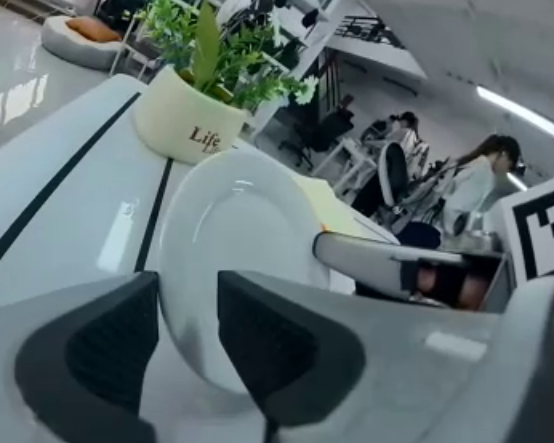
- Check whether pixel 133,10 lies at a greater depth than pixel 156,243. Answer in JSON.
- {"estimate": true}
- Nearer to camera: pixel 298,152, or the plate at 236,223? Answer in JSON.
- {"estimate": "plate at 236,223"}
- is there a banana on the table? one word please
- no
- From the camera's point of view, is pixel 98,48 or pixel 45,181 farther away? Answer in JSON.
- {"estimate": "pixel 98,48"}
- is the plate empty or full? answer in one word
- empty
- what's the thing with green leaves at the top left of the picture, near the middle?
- it's a potted plant in a cream-coloured pot.
- What's the distance to pixel 232,330 from the camera position in centimetres? Answer in JSON.
- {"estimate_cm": 9.9}
